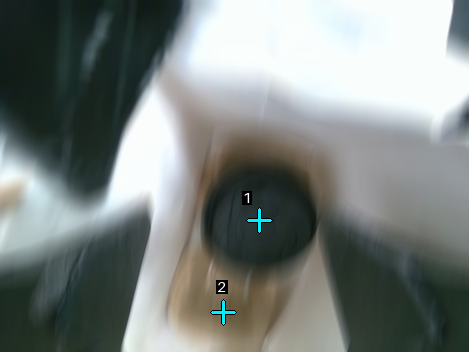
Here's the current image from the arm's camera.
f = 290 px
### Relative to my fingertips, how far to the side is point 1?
right by 1.8cm

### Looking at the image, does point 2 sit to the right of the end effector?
no

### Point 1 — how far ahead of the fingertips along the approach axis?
2.8cm

